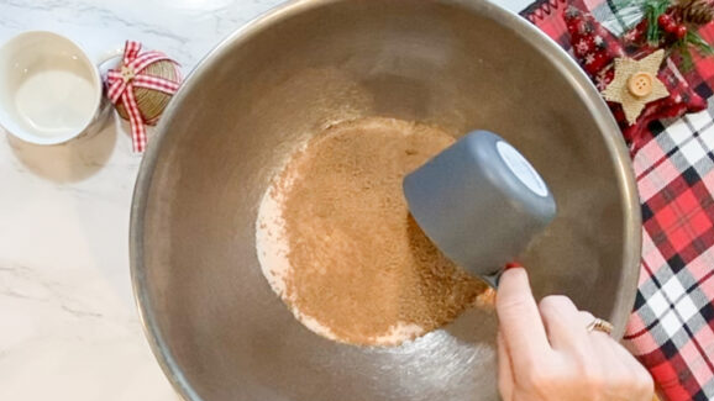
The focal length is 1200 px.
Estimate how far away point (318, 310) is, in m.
0.85
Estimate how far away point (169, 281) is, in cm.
78.6
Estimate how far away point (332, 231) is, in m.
0.85
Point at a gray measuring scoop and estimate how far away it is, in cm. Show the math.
Pixel: (479, 202)
Opposite edges: (426, 162), (529, 242)
Size in pixels = √((529 − 426)² + (242 − 162)²) = 130 px
True size ≈ 8.1 cm
Distance from the camera = focal length × true size / size in pixels = 1200 × 8.1 / 130 = 74.8 cm
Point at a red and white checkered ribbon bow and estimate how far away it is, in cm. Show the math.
Pixel: (134, 79)
Opposite edges: (134, 151), (137, 42)
Size in pixels = √((137 − 134)² + (151 − 42)²) = 109 px
True size ≈ 7.3 cm
Distance from the camera = focal length × true size / size in pixels = 1200 × 7.3 / 109 = 80.4 cm
